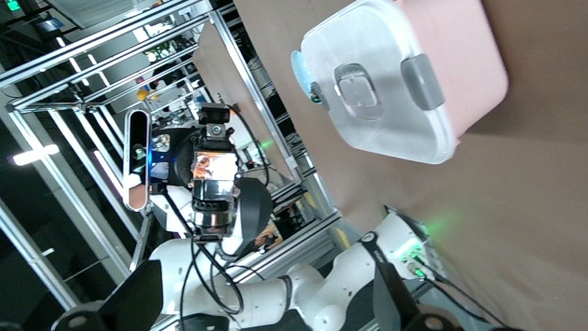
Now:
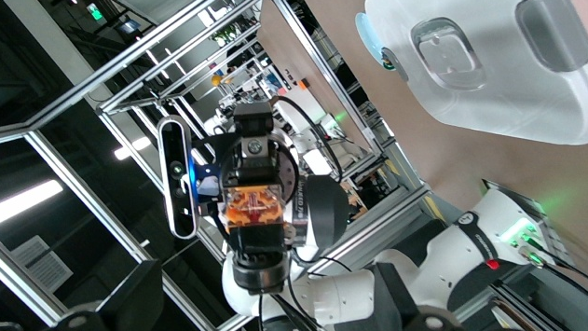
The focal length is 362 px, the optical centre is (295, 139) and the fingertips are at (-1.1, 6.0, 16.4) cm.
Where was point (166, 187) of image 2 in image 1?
[126, 165]
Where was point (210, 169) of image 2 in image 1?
[164, 155]
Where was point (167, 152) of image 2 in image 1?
[132, 135]
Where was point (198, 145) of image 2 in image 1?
[157, 134]
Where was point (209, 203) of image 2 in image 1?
[159, 184]
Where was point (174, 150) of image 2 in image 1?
[138, 135]
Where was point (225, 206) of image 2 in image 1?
[194, 166]
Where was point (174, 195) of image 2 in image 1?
[133, 172]
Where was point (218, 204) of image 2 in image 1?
[167, 186]
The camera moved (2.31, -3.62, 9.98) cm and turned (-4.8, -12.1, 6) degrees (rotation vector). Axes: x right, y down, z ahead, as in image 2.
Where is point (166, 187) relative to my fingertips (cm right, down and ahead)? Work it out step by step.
In image 1: (126, 165)
Lens distortion: small
With the camera's turn undone = (126, 165) rotated by (4.8, 12.1, -6) degrees = (214, 146)
Parallax in x = 214 - 166 = 48 px
Pixels from centre = 214 - 295 = -81 px
Depth = (focal length · move right - pixels from centre · move ahead) / parallax = (362 · 2.31 - (-81) · 9.98) / 48 = (836.22 - (-808.38)) / 48 = 1644.6 / 48 = 34.3 cm
Right of the camera = (x - centre x) · depth / focal length = (166 - 295) · 34.3 / 362 = -12.2 cm
Down from the camera = (y - centre y) · depth / focal length = (187 - 139) · 34.3 / 362 = 4.5 cm
Offset = (right, down, depth) - fingertips = (-12.2, 4.5, 34.3) - (-1.1, 6.0, 16.4) = (-11.1, -1.5, 17.9) cm
Between the fingers? no
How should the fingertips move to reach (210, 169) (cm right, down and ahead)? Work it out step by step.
In image 1: (164, 155)
Lens distortion: small
With the camera's turn undone = (164, 155) rotated by (4.8, 12.1, -6) degrees = (246, 134)
Parallax in x = 246 - 210 = 36 px
Pixels from centre = 246 - 295 = -49 px
Depth = (focal length · move right - pixels from centre · move ahead) / parallax = (362 · 2.31 - (-49) · 9.98) / 36 = (836.22 - (-489.02)) / 36 = 1325.24 / 36 = 36.8 cm
Right of the camera = (x - centre x) · depth / focal length = (210 - 295) · 36.8 / 362 = -8.6 cm
Down from the camera = (y - centre y) · depth / focal length = (169 - 139) · 36.8 / 362 = 3.0 cm
Offset = (right, down, depth) - fingertips = (-8.6, 3.0, 36.8) - (-1.1, 6.0, 16.4) = (-7.5, -3.0, 20.4) cm
Between the fingers? no
